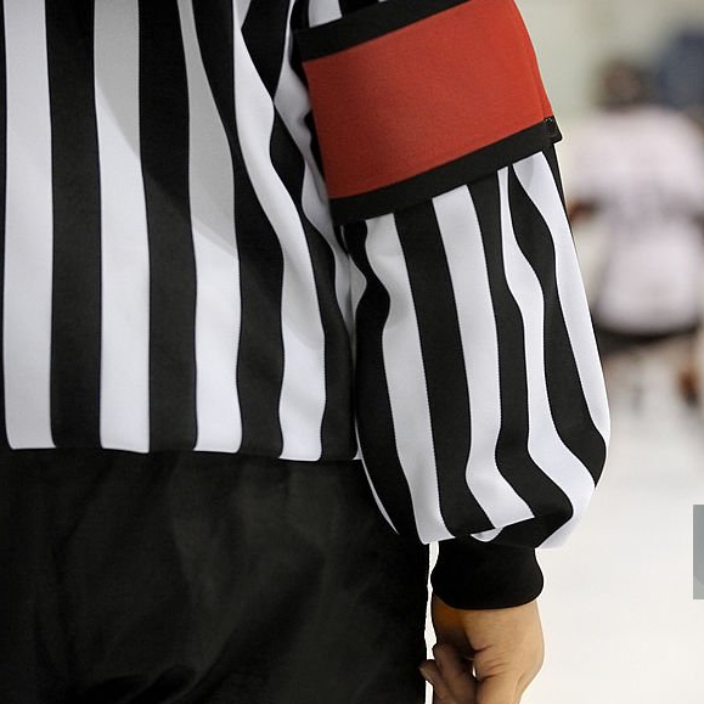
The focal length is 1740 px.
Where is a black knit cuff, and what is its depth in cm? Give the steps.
Position in the image: (484, 574)
Edge pixels: (433, 570), (542, 579)
Size in pixels = sqrt((542 - 433)^2 + (579 - 570)^2) = 109 px
True size: about 9.8 cm
Distance from the camera = focal length * true size / size in pixels = 1740 * 9.8 / 109 = 156.4 cm
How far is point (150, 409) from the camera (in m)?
1.375
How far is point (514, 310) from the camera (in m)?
1.456
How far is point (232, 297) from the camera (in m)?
1.410
